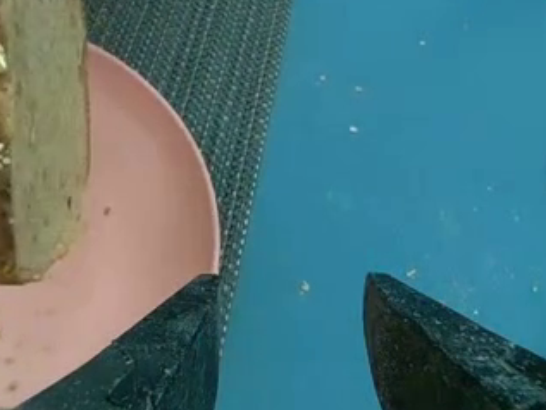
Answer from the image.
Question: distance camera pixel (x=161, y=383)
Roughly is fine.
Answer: 6 centimeters

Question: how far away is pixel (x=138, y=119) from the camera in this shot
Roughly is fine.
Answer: 24 centimeters

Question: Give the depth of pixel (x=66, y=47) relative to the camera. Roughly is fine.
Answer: 18 centimeters

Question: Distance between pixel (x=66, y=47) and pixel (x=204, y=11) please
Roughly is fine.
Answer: 15 centimeters

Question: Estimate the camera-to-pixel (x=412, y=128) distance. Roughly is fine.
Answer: 32 centimeters

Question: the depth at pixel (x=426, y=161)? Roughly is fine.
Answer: 31 centimeters

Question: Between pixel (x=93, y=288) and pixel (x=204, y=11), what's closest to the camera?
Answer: pixel (x=93, y=288)

